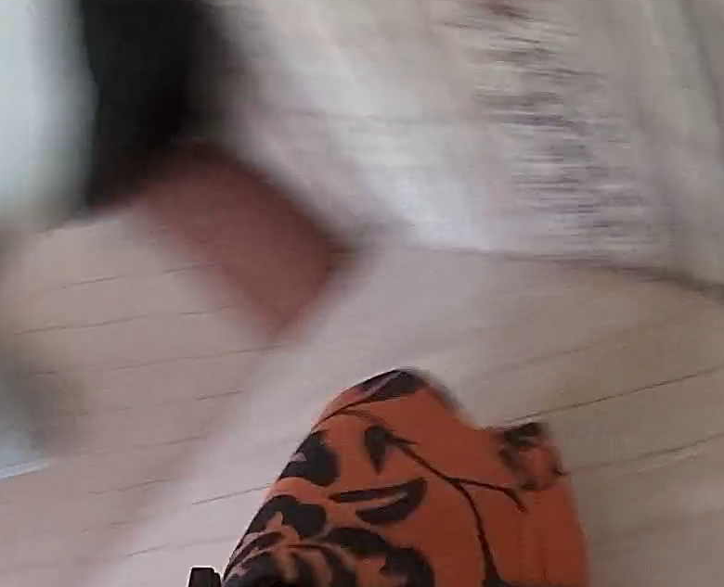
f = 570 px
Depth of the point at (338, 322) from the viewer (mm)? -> The point at (338, 322) sits about 351 mm away.
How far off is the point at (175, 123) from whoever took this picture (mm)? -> Close to 410 mm.
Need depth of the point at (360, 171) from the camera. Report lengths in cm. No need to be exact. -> Depth: 40 cm.
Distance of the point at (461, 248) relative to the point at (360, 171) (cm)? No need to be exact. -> They're about 11 cm apart.
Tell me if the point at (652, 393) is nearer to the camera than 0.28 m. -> Yes.
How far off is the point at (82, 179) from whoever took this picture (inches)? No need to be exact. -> It's about 15 in away.
